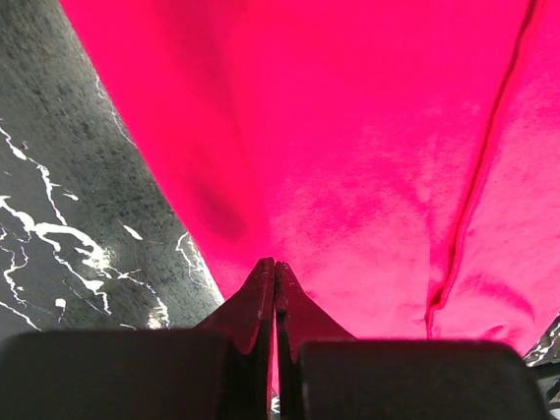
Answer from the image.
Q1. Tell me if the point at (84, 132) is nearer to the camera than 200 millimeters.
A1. Yes.

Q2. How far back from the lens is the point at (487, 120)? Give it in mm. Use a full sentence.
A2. From the lens, the point at (487, 120) is about 150 millimeters away.

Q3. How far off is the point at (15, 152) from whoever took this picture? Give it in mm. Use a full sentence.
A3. The camera is separated from the point at (15, 152) by 128 millimeters.

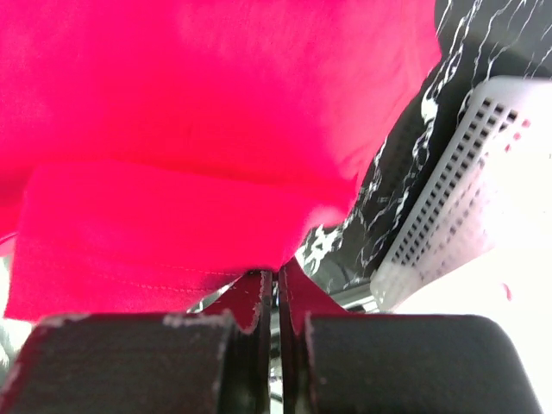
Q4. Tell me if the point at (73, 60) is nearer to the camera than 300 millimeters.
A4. Yes.

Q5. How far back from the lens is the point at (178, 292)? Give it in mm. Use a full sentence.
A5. From the lens, the point at (178, 292) is about 137 millimeters away.

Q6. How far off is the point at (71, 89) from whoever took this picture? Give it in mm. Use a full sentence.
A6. The camera is separated from the point at (71, 89) by 158 millimeters.

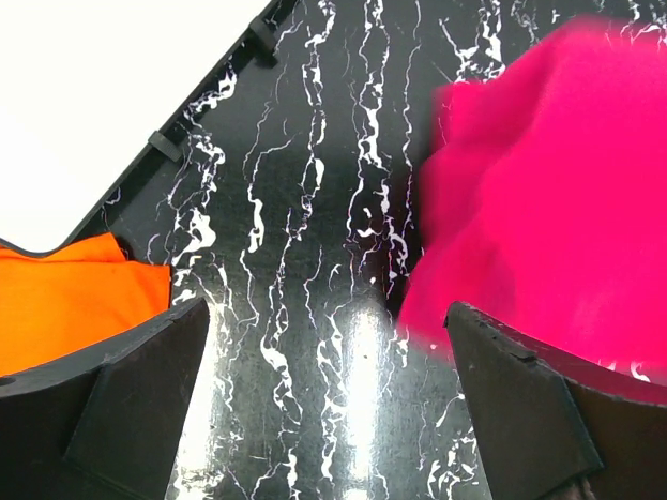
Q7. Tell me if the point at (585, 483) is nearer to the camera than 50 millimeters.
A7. No.

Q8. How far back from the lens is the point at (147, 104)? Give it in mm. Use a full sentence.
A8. From the lens, the point at (147, 104) is about 371 millimeters away.

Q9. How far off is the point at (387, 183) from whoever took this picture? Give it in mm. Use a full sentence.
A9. The camera is separated from the point at (387, 183) by 428 millimeters.

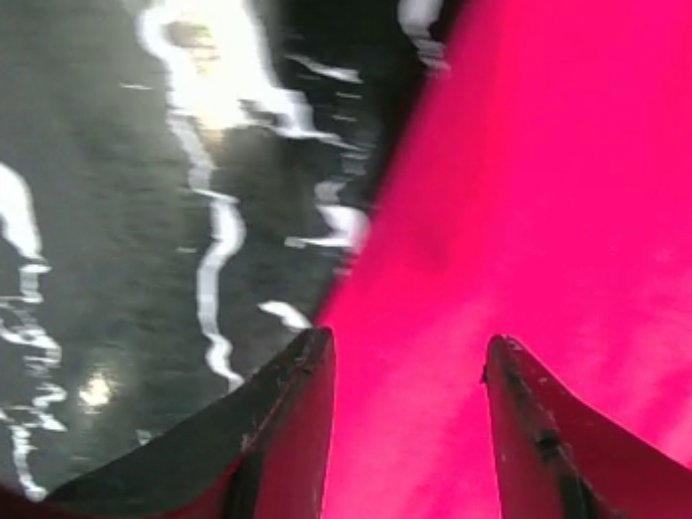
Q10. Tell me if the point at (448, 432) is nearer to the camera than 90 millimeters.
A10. No.

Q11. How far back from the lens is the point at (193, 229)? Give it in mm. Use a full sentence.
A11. From the lens, the point at (193, 229) is about 168 millimeters away.

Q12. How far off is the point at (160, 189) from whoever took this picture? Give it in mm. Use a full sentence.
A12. The camera is separated from the point at (160, 189) by 162 millimeters.

